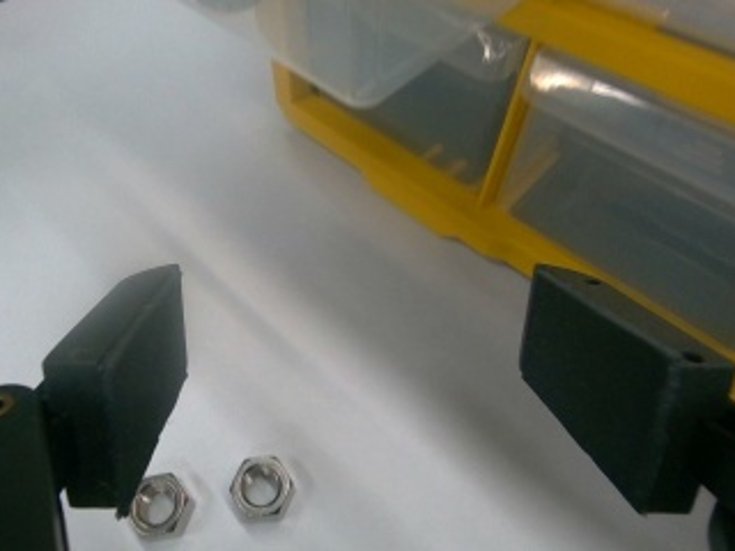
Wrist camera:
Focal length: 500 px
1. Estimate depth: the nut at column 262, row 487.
roughly 7.5 inches
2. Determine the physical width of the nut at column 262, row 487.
roughly 0.9 inches
